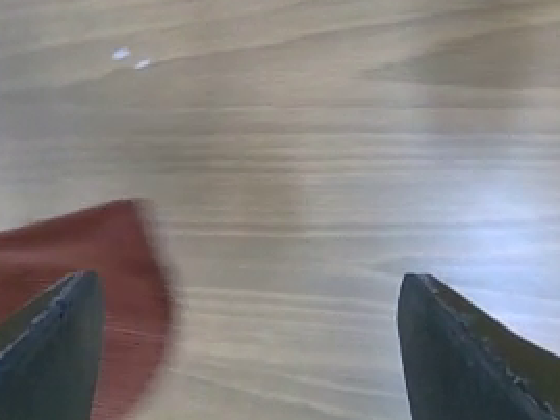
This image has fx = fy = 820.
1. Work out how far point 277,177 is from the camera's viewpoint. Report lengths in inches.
about 12.9 inches
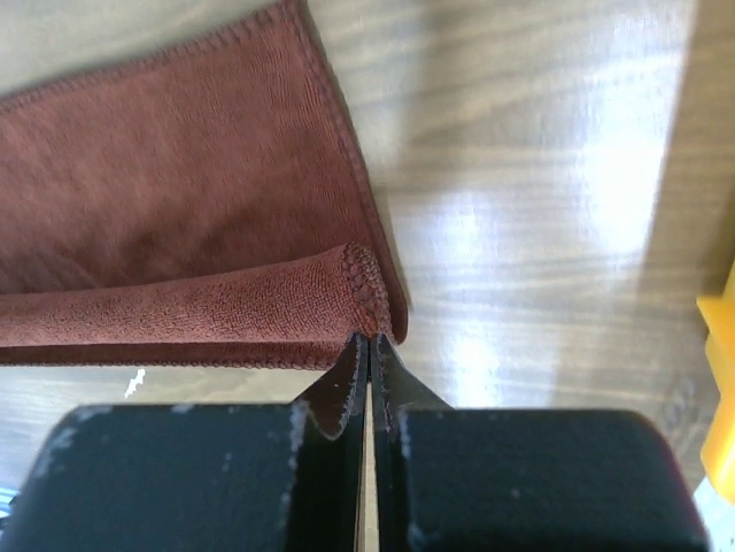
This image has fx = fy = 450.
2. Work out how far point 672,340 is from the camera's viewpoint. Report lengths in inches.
about 7.4 inches
